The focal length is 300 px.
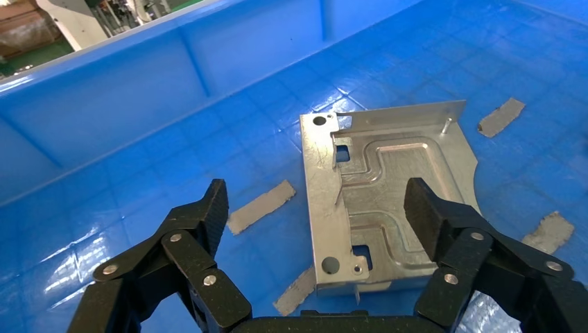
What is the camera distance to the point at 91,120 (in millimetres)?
279

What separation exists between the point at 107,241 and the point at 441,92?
13.73 inches

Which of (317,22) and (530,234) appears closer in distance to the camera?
(530,234)

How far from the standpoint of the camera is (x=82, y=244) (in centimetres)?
25.7

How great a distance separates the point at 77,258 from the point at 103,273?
20.0cm

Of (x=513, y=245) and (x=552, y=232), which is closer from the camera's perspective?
(x=513, y=245)

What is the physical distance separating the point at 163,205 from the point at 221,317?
0.217 meters

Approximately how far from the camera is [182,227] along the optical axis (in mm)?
116

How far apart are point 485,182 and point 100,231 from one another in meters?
0.330

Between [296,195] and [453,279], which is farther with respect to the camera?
[296,195]

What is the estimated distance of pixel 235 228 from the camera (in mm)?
248

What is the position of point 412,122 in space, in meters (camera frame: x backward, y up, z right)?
(-0.249, 0.037, 0.103)

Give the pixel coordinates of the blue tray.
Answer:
(138, 104)

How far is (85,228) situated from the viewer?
265mm

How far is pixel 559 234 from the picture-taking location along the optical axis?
0.220 metres

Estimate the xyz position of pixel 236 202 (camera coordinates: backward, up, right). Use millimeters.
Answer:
(-262, -33, -47)

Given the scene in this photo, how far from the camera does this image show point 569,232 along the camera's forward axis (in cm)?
22.1

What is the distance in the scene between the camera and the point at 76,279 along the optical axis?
0.239 meters
